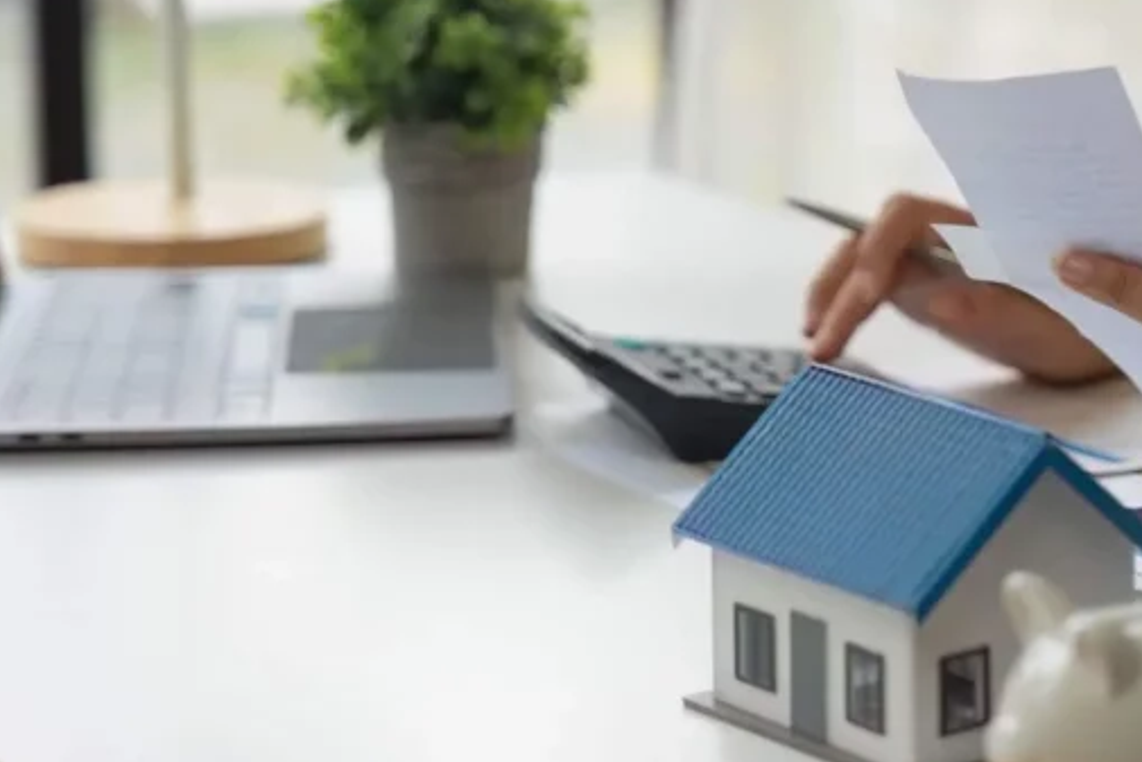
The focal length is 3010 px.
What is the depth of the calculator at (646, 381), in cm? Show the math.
Edge pixels: (520, 307), (807, 363)
Physical span: about 14.3 cm
Apparent span = sqrt((807 - 520)^2 + (363 - 307)^2) = 292 px
Distance = focal length * physical span / apparent span = 3010 * 14.3 / 292 = 147.4 cm
